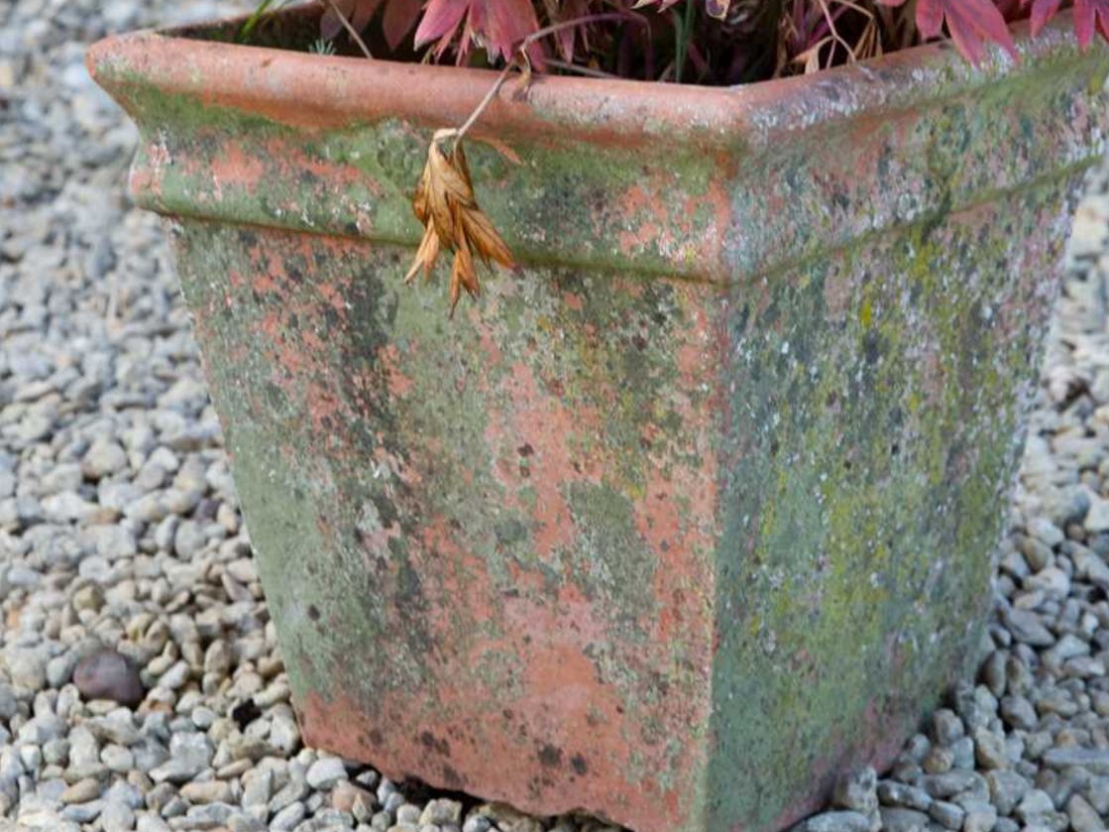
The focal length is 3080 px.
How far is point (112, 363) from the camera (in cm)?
231.1
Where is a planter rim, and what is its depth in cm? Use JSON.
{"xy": [552, 97], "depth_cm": 146.5}
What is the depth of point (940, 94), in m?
1.54
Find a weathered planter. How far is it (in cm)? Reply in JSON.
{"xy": [624, 404], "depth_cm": 150.2}
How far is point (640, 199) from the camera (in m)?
1.47
